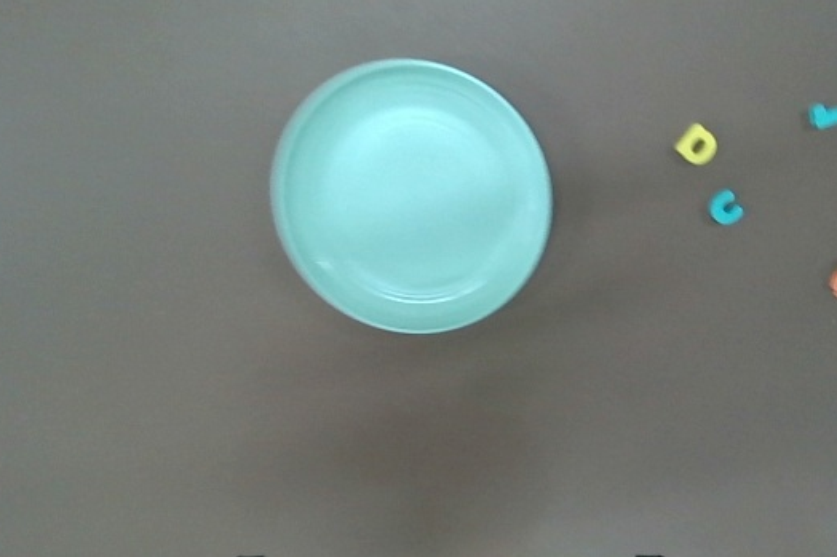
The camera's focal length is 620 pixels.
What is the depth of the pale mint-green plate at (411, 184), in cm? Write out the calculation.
Actual span ≈ 19.9 cm
Opposite edges: (272, 196), (550, 196)
Apparent span = 550 - 272 = 278 px
Depth = focal length × actual span / apparent span = 620 × 19.9 / 278 = 44.4 cm
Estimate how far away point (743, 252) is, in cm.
49.6
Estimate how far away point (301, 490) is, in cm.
56.2
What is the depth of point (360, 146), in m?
0.447
